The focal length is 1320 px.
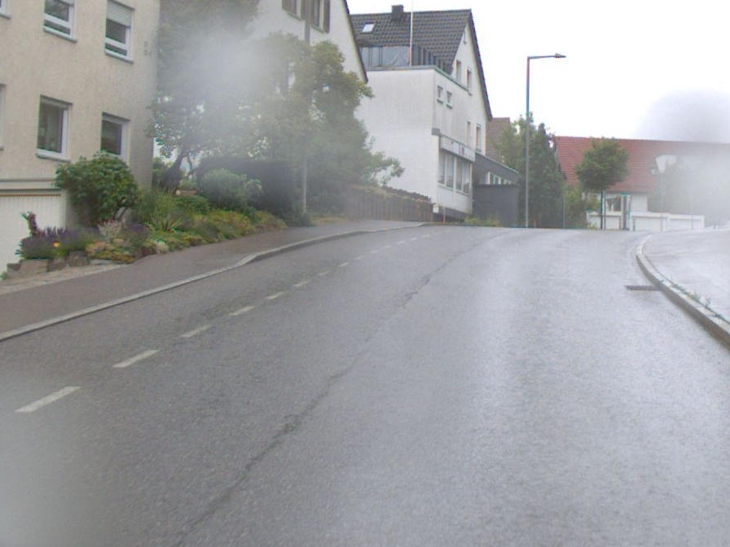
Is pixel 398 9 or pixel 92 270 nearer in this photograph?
pixel 92 270

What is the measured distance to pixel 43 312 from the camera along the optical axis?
1475cm

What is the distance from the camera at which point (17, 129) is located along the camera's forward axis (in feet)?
94.3

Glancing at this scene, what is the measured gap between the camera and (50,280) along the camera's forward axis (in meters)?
19.3

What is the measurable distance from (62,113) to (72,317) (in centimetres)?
1739

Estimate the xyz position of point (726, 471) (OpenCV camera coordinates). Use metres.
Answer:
(1.96, 1.04, 7.07)

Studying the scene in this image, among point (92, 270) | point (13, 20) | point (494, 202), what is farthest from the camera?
point (494, 202)

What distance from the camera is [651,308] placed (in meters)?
16.3

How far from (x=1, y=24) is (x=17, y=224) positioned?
4561 mm

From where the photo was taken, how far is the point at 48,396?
9520 mm

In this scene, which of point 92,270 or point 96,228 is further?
point 96,228

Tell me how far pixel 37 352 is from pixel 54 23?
19.5 metres

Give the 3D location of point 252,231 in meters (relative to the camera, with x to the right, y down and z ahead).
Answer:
(-2.42, -0.89, 29.43)

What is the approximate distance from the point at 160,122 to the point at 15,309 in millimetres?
17857

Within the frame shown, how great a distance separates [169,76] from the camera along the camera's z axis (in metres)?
33.5

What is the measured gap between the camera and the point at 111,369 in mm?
10744

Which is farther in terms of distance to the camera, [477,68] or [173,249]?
[477,68]

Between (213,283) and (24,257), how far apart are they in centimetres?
845

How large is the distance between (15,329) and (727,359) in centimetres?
672

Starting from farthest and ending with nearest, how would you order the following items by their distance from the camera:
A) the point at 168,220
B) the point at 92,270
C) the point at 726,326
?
the point at 168,220 → the point at 92,270 → the point at 726,326

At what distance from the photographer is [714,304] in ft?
50.6

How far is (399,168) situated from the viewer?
48.9 metres

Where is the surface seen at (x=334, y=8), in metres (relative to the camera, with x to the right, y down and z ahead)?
(-1.15, -9.54, 49.78)
